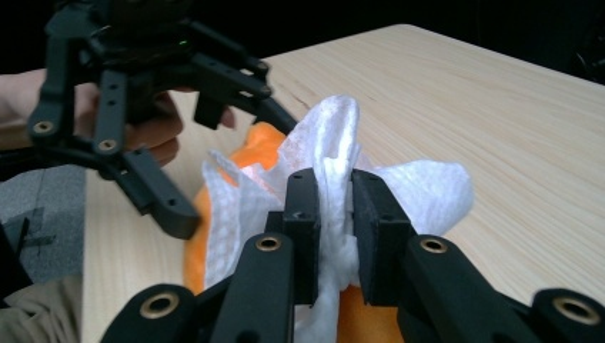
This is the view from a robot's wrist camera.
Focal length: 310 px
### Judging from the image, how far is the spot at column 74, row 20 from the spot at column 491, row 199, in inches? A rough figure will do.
Measured in 3D, the distance from the spot at column 74, row 20 to the spot at column 491, row 199 is 12 in.

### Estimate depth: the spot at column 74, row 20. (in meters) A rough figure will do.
The depth of the spot at column 74, row 20 is 0.15 m.

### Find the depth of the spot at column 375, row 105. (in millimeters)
The spot at column 375, row 105 has a depth from the camera of 397 mm.

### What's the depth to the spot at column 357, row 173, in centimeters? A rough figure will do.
Relative to the camera, the spot at column 357, row 173 sits at a depth of 10 cm.

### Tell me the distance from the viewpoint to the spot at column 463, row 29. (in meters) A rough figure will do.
Along the camera's viewing axis, the spot at column 463, row 29 is 1.41 m out.

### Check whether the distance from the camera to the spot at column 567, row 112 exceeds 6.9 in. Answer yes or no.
yes

